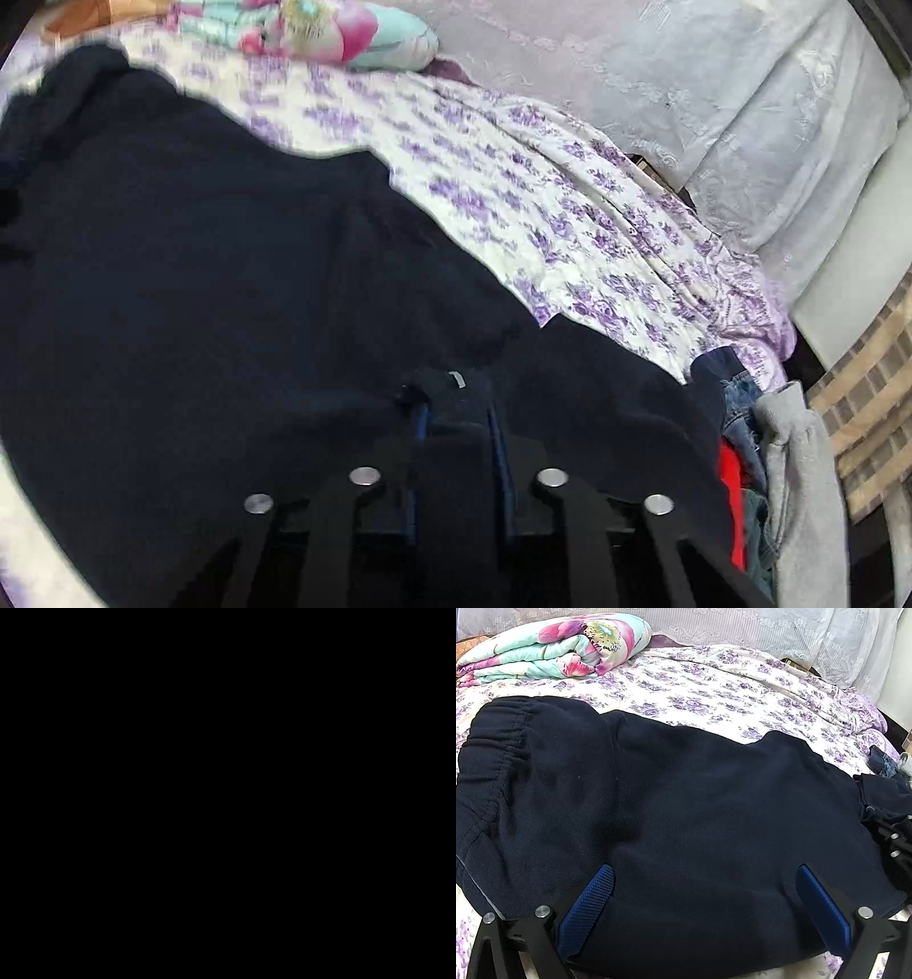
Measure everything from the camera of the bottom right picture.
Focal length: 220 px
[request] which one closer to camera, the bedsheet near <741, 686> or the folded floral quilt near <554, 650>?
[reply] folded floral quilt
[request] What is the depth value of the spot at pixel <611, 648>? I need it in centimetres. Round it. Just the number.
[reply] 31
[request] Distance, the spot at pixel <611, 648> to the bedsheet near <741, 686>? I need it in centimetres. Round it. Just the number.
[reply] 37
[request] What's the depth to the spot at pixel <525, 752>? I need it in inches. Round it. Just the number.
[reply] 4
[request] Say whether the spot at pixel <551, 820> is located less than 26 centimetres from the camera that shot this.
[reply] yep
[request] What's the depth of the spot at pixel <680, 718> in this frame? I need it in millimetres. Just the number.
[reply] 292
